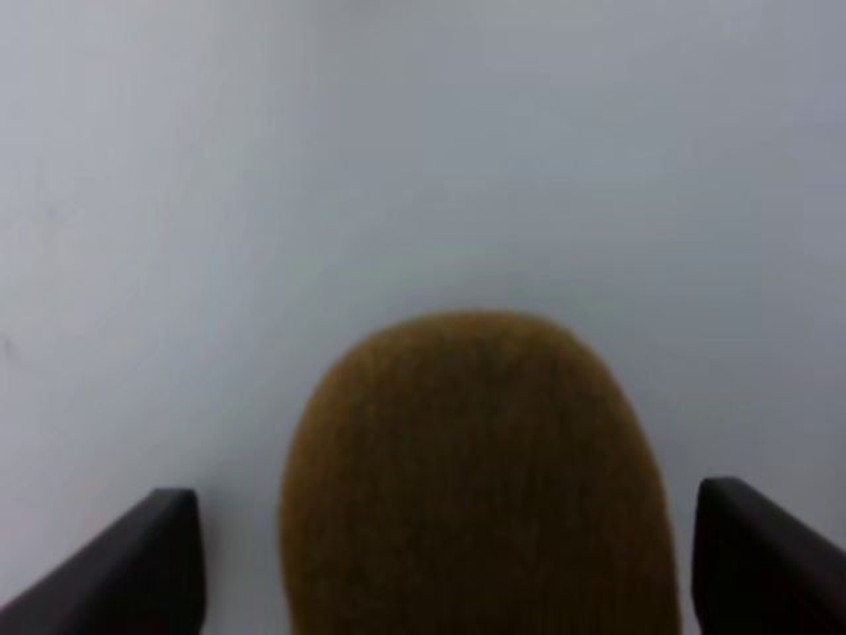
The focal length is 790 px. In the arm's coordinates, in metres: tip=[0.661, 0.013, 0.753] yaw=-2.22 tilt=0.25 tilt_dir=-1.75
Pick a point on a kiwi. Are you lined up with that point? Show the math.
Kiwi: pixel (463, 451)
Going straight down, the gripper lands at: (453, 527)
Gap right in the image ≈ -0.003 m
Gap up in the image ≈ 0.018 m
Image right, in the arm's axes = (cos(yaw), sin(yaw)) = (cos(-2.22), sin(-2.22)) = (-0.605, -0.797)
Image up, in the arm's axes = (-sin(yaw), cos(yaw)) = (0.797, -0.605)
Move = gap right × image right + gap up × image up = -0.003 × (-0.605, -0.797) + 0.018 × (0.797, -0.605) = (0.016, -0.008) m
Goal = tip + move = (0.661, 0.013) + (0.016, -0.008) = (0.677, 0.005) m
Distance to move = √(0.016² + (-0.008)²) = 0.018 m
Lined up (within 0.02 m)? 0.018 < 0.02, so yes
